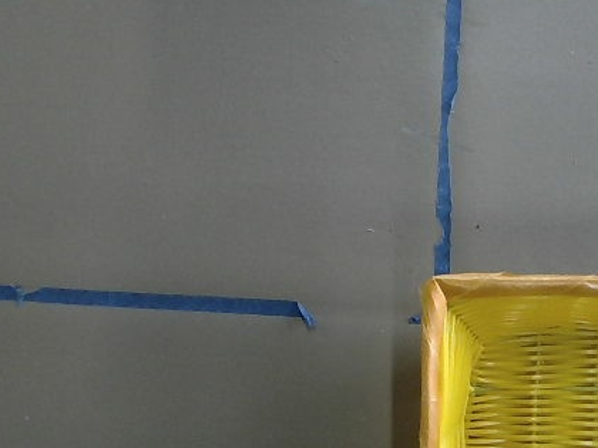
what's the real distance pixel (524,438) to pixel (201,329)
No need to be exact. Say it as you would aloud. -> twenty-one centimetres
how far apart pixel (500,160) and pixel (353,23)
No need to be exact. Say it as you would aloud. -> thirteen centimetres
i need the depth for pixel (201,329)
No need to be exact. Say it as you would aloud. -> forty-three centimetres
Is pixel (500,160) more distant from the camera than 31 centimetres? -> yes
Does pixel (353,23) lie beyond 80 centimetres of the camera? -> no
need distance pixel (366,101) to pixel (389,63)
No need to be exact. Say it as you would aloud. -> three centimetres
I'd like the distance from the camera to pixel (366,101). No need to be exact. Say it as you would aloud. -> forty-three centimetres
